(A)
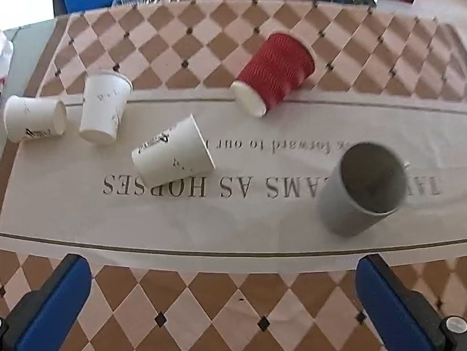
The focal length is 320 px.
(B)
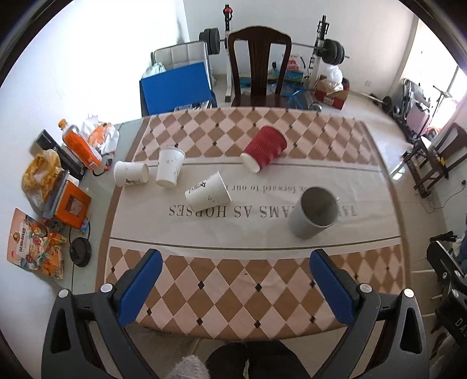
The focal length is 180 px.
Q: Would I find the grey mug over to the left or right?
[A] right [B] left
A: [A] right
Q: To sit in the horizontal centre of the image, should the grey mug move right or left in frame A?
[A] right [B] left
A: [B] left
